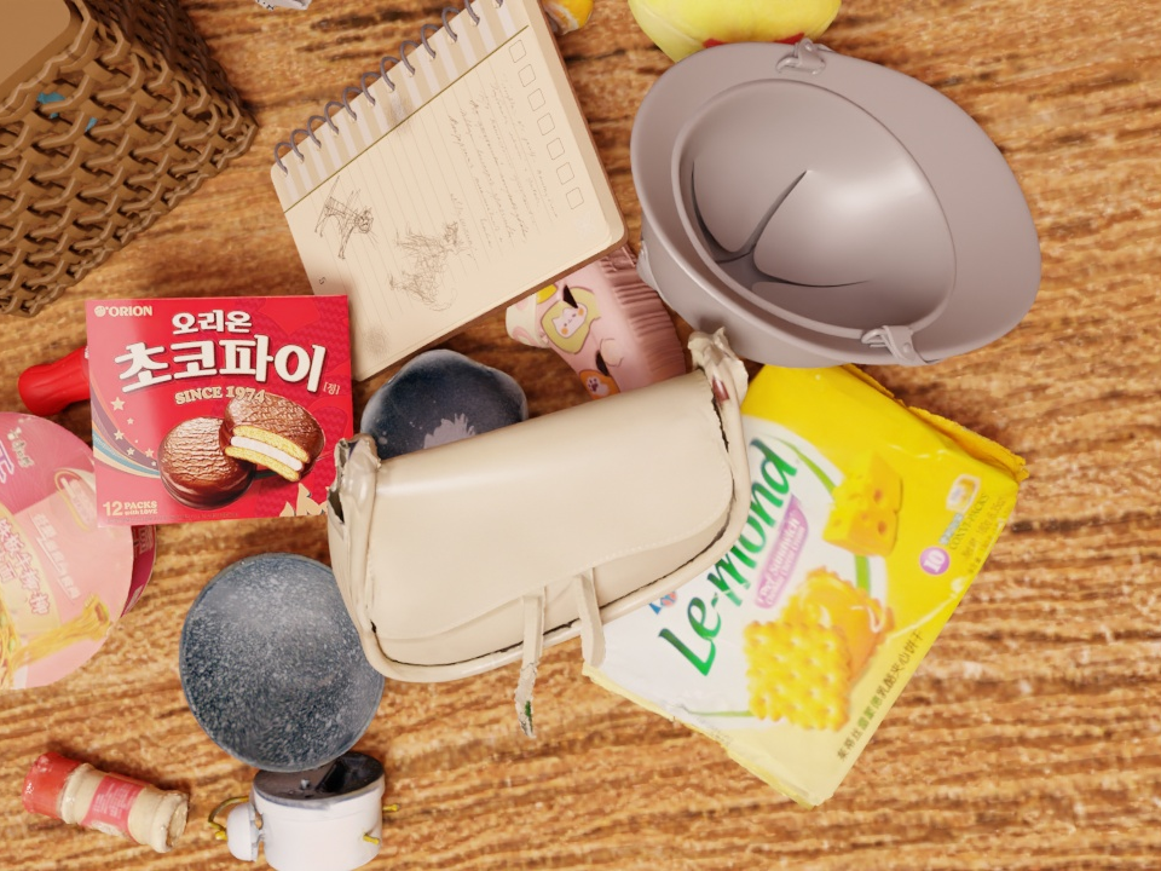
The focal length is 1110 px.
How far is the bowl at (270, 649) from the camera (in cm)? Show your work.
Opposite edges: (281, 552), (281, 772)
Actual size ~ 14.2 cm
Apparent size = 772 - 552 = 220 px
Depth = focal length * actual size / apparent size = 1110 * 14.2 / 220 = 71.6 cm
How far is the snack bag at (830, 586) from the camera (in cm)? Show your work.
Opposite edges: (938, 414), (732, 759)
Actual size ~ 23.4 cm
Apparent size = sqrt((938 - 732)**2 + (759 - 414)**2) = 402 px
Depth = focal length * actual size / apparent size = 1110 * 23.4 / 402 = 64.6 cm
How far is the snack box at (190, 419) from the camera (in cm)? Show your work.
Opposite edges: (90, 409), (353, 409)
Actual size ~ 16.0 cm
Apparent size = 353 - 90 = 263 px
Depth = focal length * actual size / apparent size = 1110 * 16.0 / 263 = 67.5 cm
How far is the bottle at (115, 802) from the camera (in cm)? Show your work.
Opposite edges: (25, 777), (185, 827)
Actual size ~ 11.3 cm
Apparent size = sqrt((185 - 25)**2 + (827 - 777)**2) = 168 px
Depth = focal length * actual size / apparent size = 1110 * 11.3 / 168 = 74.7 cm
